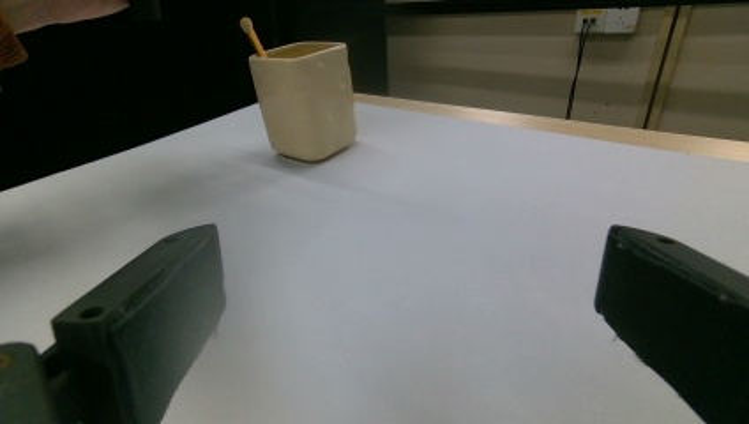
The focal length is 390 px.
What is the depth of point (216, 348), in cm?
21.7
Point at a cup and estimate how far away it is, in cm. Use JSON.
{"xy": [304, 99], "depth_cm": 37.6}
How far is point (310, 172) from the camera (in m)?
0.40
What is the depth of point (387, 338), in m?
0.21
